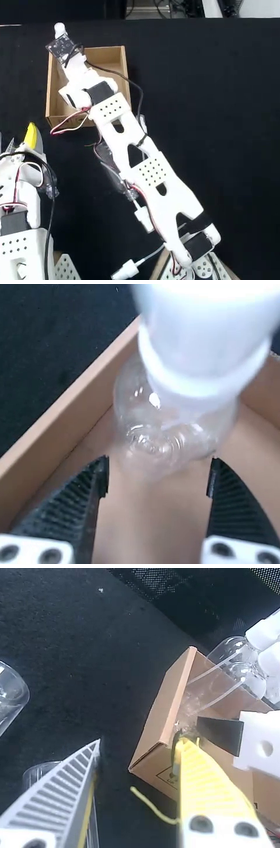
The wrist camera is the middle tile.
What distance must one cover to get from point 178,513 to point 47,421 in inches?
3.63

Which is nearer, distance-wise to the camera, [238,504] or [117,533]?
[238,504]

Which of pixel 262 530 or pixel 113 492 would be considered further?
pixel 113 492

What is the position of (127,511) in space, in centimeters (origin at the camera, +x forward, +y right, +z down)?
(15.6, -0.7, 5.1)

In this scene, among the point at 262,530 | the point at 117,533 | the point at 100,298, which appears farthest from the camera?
the point at 100,298

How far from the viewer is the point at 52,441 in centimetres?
12.9

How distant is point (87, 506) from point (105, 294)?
155 mm

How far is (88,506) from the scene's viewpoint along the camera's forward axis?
0.09 meters

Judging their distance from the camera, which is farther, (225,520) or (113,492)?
(113,492)

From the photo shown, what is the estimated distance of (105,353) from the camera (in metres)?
0.12

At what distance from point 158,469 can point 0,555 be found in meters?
0.10

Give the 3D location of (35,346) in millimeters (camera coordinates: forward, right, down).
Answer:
(177, -70, -52)

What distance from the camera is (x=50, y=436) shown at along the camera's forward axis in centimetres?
12.3

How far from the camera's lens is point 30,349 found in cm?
17.6

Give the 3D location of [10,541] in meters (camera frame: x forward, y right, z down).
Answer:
(0.072, -0.035, 0.032)

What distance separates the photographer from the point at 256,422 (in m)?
0.17

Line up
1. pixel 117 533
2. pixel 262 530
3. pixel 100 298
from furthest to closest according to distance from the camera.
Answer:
pixel 100 298 > pixel 117 533 > pixel 262 530

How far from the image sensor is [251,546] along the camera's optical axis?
0.08m

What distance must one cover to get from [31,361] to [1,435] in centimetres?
5.1

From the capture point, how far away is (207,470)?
16.3 centimetres

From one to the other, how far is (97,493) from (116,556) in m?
0.07

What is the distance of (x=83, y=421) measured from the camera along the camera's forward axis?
14.5 cm

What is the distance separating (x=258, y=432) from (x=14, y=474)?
0.464 feet
